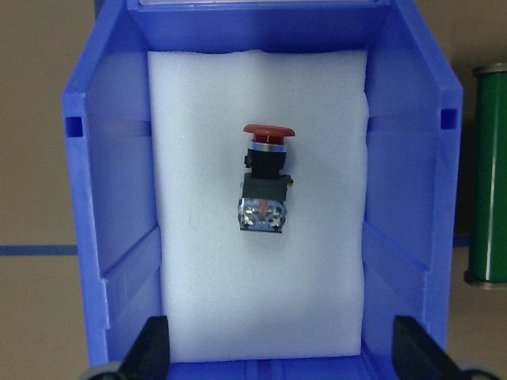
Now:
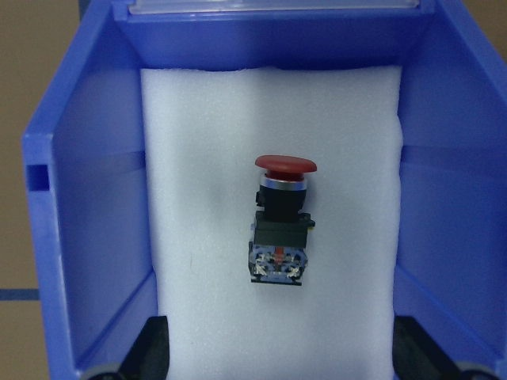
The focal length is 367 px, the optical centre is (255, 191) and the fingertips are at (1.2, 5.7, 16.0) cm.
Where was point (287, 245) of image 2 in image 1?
[270, 198]
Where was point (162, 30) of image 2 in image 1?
[166, 18]
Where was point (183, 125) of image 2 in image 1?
[183, 99]
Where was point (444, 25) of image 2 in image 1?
[395, 15]
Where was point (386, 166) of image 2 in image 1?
[354, 135]
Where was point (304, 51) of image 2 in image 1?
[285, 37]
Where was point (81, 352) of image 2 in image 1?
[105, 268]
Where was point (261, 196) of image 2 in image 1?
[248, 158]
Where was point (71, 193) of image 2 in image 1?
[98, 145]
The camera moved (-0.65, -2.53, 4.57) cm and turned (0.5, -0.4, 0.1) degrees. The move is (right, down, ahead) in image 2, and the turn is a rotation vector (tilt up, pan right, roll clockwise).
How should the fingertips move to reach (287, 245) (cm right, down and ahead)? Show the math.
Match in image 1: (270, 198)
Lens distortion: small
Without the rotation = (270, 198) rotated by (-0.5, 0.4, -0.1) degrees = (273, 201)
Parallax in y = 201 - 245 = -44 px
Pixels from centre = 201 - 191 = 10 px
Depth = (focal length * move down - pixels from centre * move ahead) / parallax = (367 * (-2.53) - 10 * 4.57) / (-44) = (-928.51 - 45.7) / (-44) = -974.21 / (-44) = 22.1 cm
Right of the camera = (x - centre x) * depth / focal length = (287 - 255) * 22.1 / 367 = 1.9 cm
Down from the camera = (y - centre y) * depth / focal length = (245 - 191) * 22.1 / 367 = 3.3 cm
Offset = (right, down, depth) - fingertips = (1.9, 3.3, 22.1) - (1.2, 5.7, 16.0) = (0.7, -2.4, 6.1) cm
If I closed now, would that point be between the fingertips? no
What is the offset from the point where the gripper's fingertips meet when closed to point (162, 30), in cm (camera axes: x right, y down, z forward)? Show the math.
Match in image 1: (166, 18)
Lens distortion: small
Without the rotation = (166, 18) rotated by (-0.5, 0.4, -0.1) degrees = (169, 22)
Parallax in y = 22 - 30 = -8 px, too small to triangulate
Estimated depth ~ 20.8 cm
Right of the camera = (x - centre x) * depth / focal length = (162 - 255) * 20.8 / 367 = -5.3 cm
Down from the camera = (y - centre y) * depth / focal length = (30 - 191) * 20.8 / 367 = -9.1 cm
Offset = (right, down, depth) - fingertips = (-5.3, -9.1, 20.8) - (1.2, 5.7, 16.0) = (-6.5, -14.8, 4.8) cm
If I closed now, would that point be between the fingertips? no
